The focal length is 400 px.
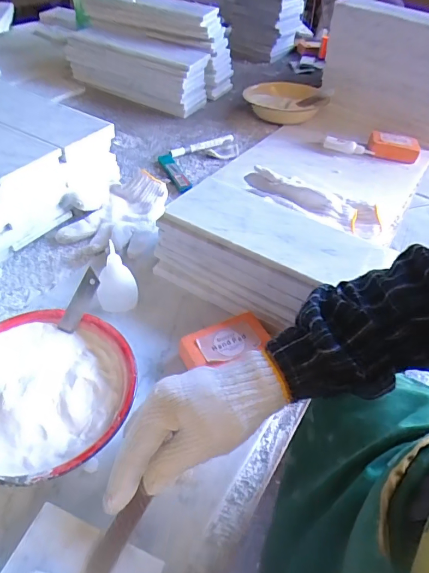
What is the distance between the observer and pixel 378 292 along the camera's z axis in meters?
0.307

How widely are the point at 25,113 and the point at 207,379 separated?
50.9cm

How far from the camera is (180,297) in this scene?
1.651 ft

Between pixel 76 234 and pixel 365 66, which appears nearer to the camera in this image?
pixel 76 234

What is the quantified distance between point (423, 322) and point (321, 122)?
0.697m

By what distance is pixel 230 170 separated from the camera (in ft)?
2.375

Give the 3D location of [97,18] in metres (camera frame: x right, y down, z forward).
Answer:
(-0.250, -0.570, 0.855)

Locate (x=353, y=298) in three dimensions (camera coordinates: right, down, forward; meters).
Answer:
(0.108, 0.010, 0.311)

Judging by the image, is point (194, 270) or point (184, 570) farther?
point (194, 270)

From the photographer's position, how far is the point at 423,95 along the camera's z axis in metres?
0.803

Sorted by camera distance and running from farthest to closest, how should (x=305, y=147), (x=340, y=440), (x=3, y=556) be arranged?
(x=305, y=147) → (x=340, y=440) → (x=3, y=556)

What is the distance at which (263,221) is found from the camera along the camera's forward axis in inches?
18.55

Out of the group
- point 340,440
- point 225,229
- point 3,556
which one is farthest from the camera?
point 340,440

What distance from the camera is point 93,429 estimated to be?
1.135ft

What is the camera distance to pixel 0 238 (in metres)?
0.502

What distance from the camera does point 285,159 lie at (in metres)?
0.750

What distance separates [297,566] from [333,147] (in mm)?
699

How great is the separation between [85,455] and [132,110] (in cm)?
74.7

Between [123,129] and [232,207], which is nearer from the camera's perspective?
[232,207]

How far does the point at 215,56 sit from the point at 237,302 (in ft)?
2.228

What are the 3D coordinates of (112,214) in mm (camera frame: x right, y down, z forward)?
(-150, -106, 591)

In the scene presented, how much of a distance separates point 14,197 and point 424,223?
2050mm

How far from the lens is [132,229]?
0.568m
